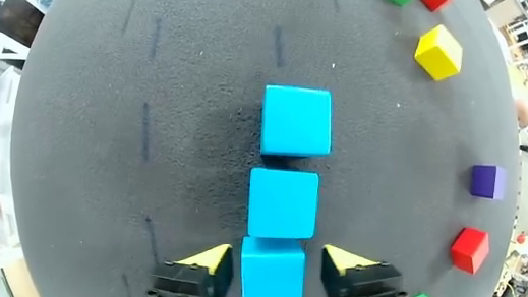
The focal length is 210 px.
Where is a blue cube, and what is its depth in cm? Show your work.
Position in the image: (297, 114)
Edges: (263, 119), (330, 122)
Apparent size = √((330 - 263)² + (122 - 119)²) = 67 px
Physical size ≈ 3.0 cm
Depth = focal length × physical size / apparent size = 210 × 3.0 / 67 = 9.4 cm
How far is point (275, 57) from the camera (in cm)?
12.0
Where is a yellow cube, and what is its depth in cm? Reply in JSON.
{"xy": [440, 51], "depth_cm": 10.6}
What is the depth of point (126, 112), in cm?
11.0
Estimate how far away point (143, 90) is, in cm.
11.1
